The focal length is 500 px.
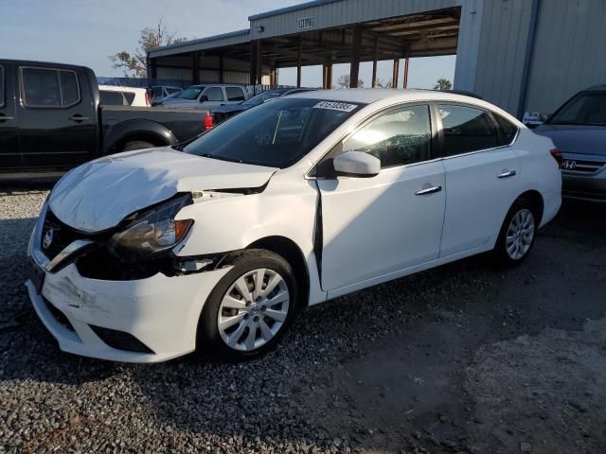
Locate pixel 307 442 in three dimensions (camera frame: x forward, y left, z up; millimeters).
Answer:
(2391, -20, -1024)

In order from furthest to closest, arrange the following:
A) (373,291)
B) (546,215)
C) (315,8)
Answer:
(315,8), (546,215), (373,291)

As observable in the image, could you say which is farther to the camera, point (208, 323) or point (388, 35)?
point (388, 35)

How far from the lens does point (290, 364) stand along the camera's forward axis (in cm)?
303

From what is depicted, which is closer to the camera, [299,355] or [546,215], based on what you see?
[299,355]

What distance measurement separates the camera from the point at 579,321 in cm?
386

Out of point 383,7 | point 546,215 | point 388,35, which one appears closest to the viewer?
point 546,215

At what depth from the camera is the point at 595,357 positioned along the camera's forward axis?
330cm

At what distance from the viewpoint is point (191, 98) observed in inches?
691

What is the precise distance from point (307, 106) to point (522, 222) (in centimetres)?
235

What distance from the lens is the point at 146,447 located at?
2299 millimetres

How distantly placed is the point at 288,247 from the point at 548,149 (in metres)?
3.13

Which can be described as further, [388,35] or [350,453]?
[388,35]

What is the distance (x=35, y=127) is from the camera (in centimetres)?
664

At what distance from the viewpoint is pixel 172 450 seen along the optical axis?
7.52 ft

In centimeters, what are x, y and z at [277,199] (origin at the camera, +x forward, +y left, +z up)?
(293, 15, 16)

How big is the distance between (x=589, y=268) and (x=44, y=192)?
7.02 meters

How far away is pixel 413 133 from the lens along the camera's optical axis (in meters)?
3.70

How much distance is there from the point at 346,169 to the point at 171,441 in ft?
5.76

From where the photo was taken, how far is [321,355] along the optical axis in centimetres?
316

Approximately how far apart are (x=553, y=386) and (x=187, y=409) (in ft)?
6.85

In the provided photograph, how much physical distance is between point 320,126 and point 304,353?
1.52m

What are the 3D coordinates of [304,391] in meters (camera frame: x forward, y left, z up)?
(2.78, -0.01, -0.91)
